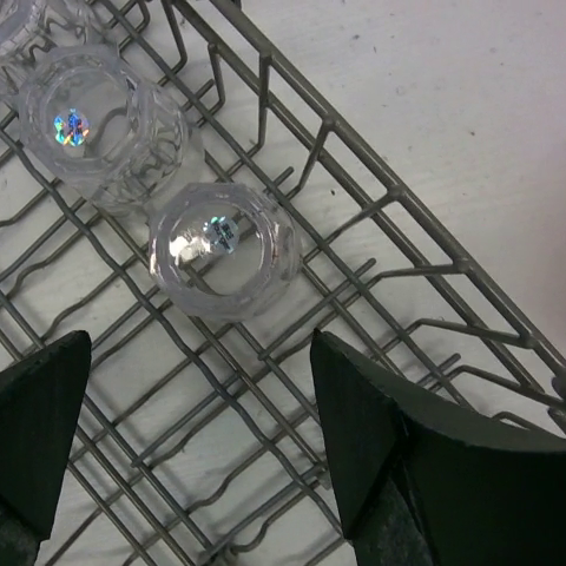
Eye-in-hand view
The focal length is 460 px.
whats the distance gripper tips -> the dish rack at pixel (197, 466)
Measure in inches. Roughly is fine.
Answer: 4 inches.
